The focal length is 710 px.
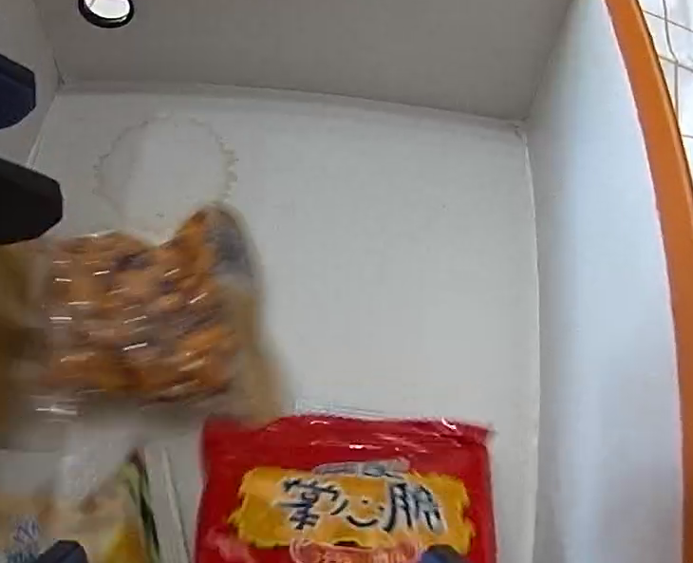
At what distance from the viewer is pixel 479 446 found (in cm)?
20.5

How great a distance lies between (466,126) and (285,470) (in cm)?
17.0

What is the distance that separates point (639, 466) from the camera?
0.154 meters

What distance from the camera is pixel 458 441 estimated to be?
0.204 m

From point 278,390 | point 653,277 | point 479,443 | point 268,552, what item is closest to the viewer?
point 653,277

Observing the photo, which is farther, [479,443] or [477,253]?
[477,253]

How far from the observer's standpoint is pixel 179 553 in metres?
0.194

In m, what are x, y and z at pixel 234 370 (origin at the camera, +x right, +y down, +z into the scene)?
(-0.037, 0.029, 0.231)

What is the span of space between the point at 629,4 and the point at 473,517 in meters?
0.155

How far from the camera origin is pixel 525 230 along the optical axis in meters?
0.273

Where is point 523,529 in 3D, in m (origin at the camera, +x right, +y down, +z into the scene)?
(0.059, 0.078, 0.215)

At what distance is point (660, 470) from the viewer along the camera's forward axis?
0.469ft

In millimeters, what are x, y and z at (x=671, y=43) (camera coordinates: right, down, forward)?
(181, -136, 351)

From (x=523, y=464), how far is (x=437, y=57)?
0.506 ft

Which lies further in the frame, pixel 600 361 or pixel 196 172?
pixel 196 172

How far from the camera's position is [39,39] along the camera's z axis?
10.40 inches

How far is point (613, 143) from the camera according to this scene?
0.193m

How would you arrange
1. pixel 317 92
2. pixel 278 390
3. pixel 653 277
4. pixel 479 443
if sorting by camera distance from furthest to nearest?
pixel 317 92
pixel 278 390
pixel 479 443
pixel 653 277

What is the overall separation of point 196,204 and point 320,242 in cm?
5.0

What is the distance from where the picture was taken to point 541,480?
8.66 inches

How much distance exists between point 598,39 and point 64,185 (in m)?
0.206

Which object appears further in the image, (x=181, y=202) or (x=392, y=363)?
(x=181, y=202)

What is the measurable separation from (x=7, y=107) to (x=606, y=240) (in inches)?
6.38
